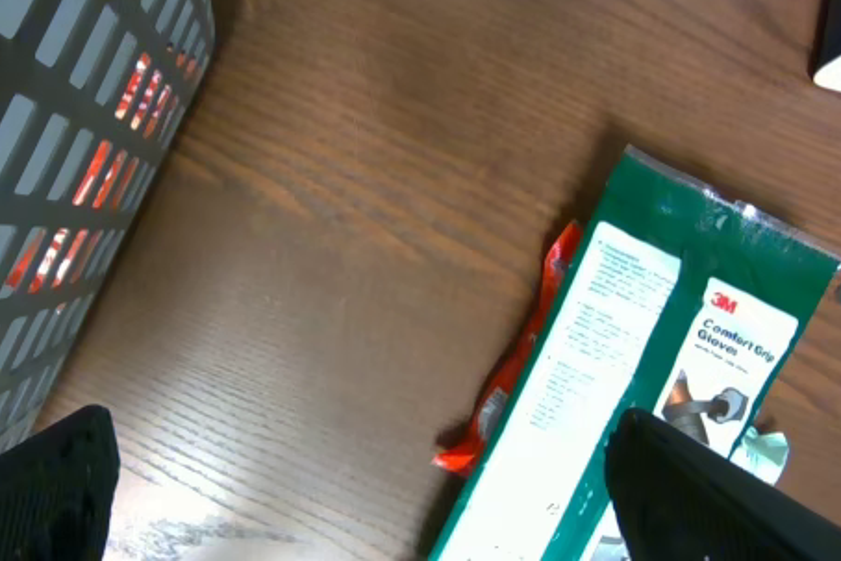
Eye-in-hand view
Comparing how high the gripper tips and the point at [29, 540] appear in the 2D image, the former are higher.
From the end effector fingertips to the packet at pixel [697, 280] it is 0.300m.
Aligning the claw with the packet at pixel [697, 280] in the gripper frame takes 0.187m right and 0.099m down.
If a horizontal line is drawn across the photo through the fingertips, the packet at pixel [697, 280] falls above it.
